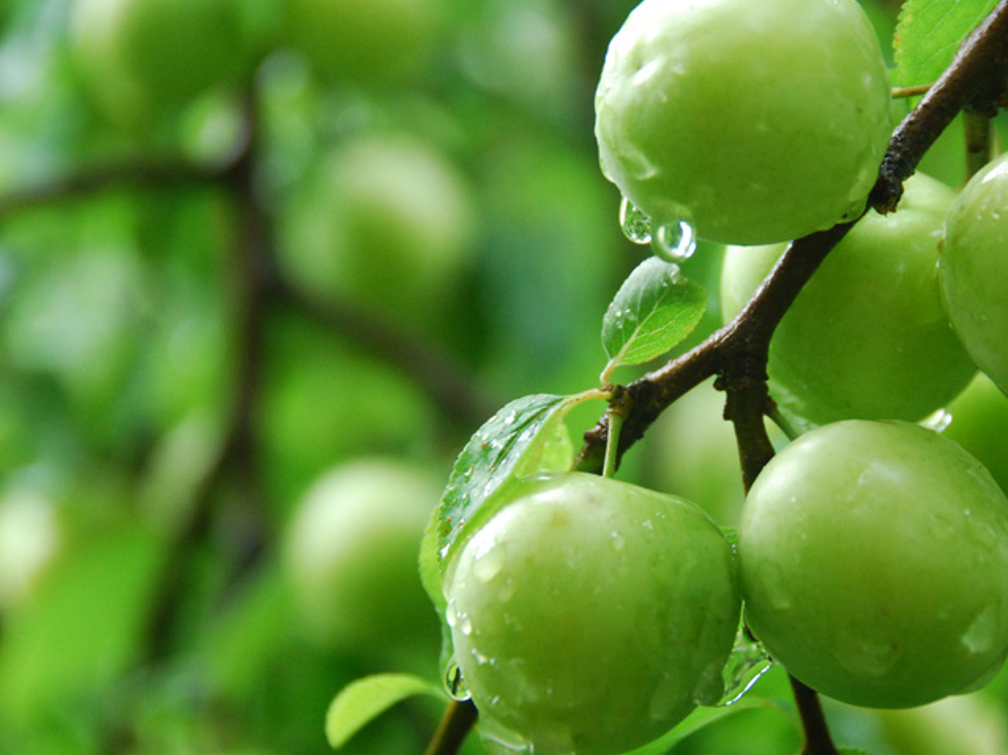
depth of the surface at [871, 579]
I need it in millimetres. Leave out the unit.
239
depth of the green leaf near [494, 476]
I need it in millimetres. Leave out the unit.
250
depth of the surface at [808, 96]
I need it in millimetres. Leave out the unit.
238
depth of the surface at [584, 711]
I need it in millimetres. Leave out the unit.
240
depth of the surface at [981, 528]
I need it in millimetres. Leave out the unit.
243
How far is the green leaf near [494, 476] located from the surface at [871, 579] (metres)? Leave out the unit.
0.050
